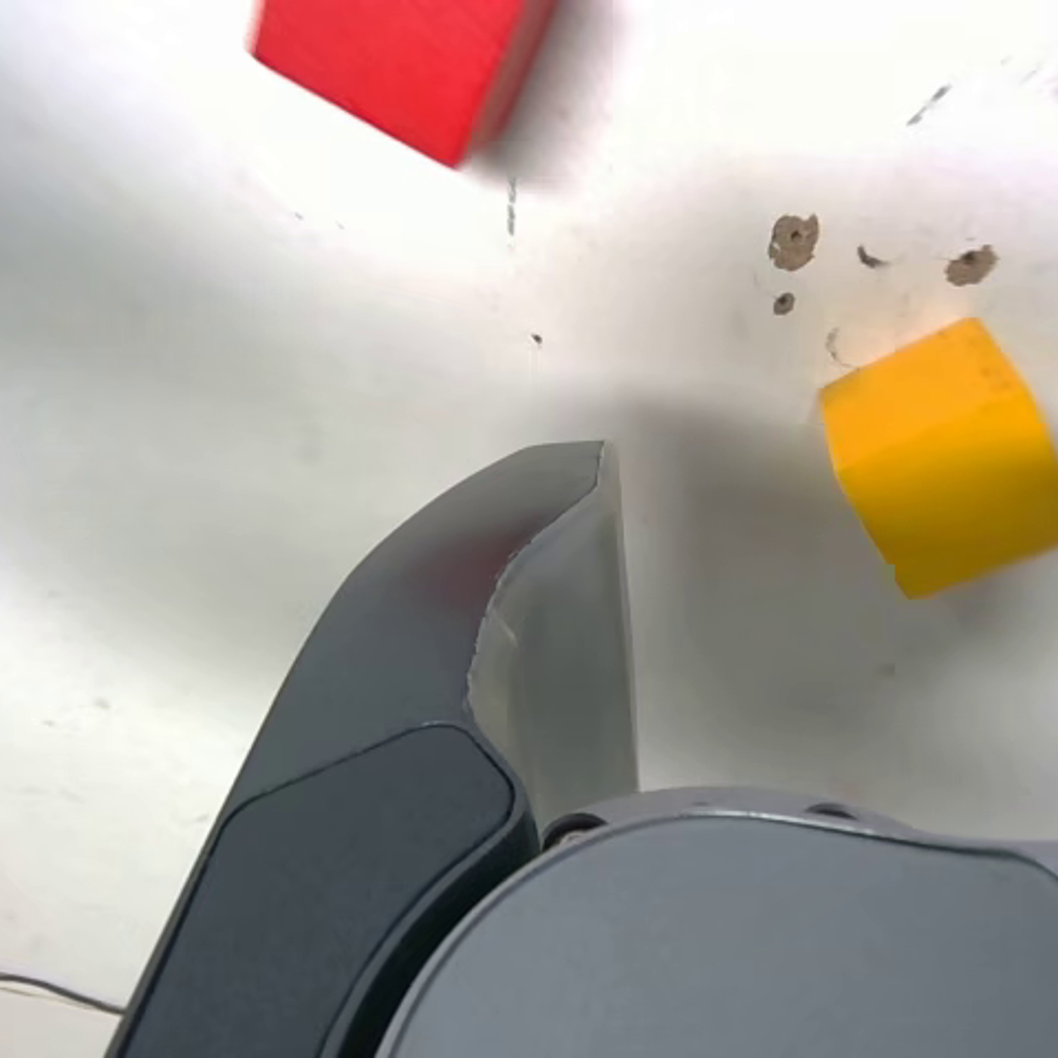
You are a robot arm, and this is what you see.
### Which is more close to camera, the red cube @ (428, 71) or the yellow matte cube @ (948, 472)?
The red cube

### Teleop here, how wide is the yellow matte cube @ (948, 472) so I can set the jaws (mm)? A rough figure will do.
39 mm

